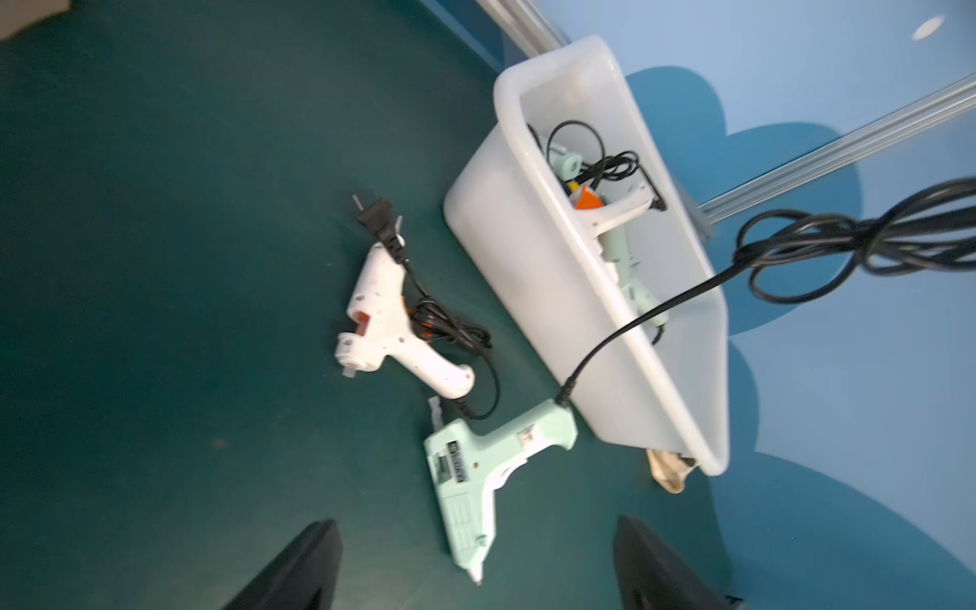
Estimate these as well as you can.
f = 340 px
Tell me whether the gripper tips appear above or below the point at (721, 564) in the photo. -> Above
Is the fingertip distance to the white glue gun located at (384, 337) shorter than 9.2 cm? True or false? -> False
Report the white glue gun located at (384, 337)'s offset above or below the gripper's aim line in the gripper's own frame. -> Down by 2.3 cm
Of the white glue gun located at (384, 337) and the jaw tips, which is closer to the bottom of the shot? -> The jaw tips
